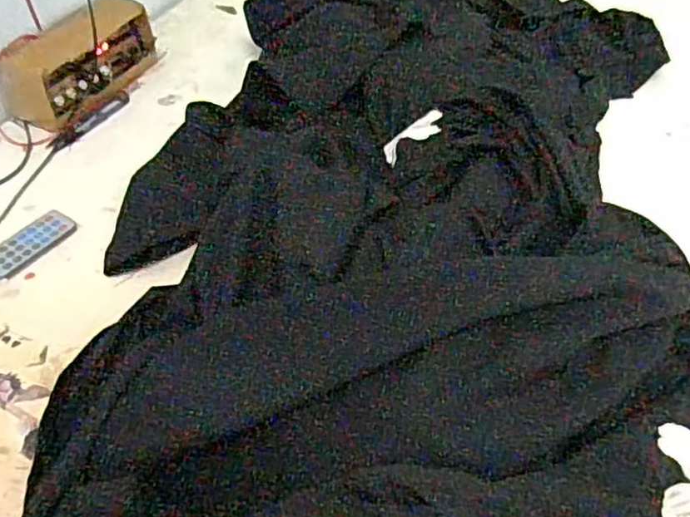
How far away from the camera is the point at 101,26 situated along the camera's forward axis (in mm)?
724

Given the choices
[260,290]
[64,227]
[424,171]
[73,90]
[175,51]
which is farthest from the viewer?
[175,51]

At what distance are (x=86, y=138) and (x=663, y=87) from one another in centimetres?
65.2

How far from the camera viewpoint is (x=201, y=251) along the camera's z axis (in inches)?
19.63

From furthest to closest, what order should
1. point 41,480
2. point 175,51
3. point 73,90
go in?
1. point 175,51
2. point 73,90
3. point 41,480

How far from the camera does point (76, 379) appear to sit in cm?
45.2

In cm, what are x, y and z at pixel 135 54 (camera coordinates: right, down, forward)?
(-25.6, -24.9, 76.2)

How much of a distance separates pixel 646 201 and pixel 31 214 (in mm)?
617

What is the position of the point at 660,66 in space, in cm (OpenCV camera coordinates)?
(36.7, -22.4, 73.8)

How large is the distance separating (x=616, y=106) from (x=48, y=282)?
619mm

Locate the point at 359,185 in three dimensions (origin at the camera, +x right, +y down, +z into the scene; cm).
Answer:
(1.2, -6.2, 53.7)

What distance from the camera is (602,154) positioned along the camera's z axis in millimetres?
669

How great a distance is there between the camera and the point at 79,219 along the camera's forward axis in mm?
608

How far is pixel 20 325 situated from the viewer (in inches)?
20.92

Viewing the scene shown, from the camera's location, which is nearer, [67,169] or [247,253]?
[247,253]

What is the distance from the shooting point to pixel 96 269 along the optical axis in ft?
1.85

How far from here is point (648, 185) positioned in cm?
65.1

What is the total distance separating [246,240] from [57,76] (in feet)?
1.18

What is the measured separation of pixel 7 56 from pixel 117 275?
317mm

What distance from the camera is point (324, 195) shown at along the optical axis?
20.90 inches

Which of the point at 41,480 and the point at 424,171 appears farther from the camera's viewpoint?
the point at 424,171

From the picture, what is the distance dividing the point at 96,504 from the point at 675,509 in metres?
0.34

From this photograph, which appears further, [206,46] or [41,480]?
[206,46]
